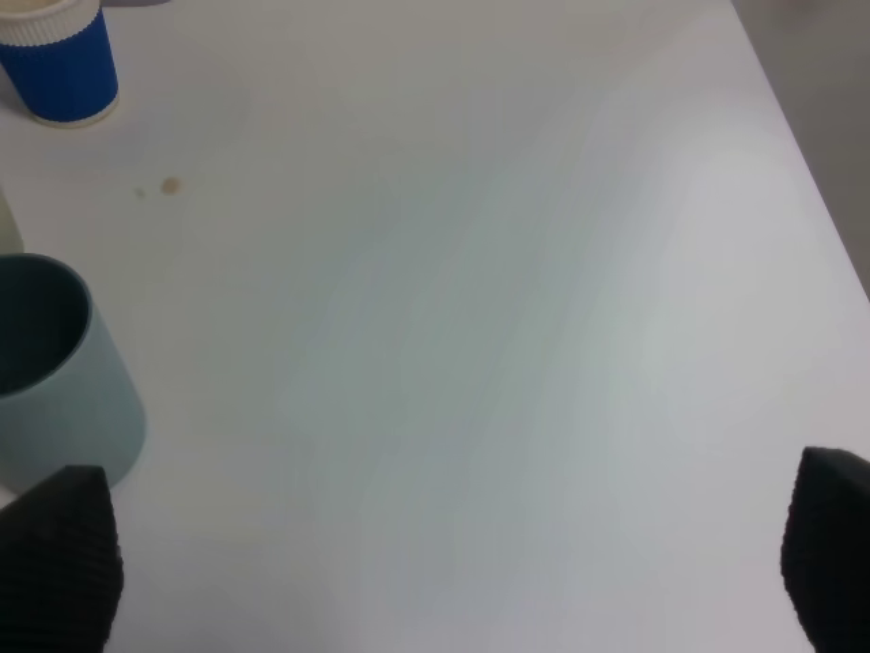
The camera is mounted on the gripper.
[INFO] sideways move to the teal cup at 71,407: left: 15 centimetres
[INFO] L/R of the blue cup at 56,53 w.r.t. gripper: left
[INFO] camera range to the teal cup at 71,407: 33 centimetres
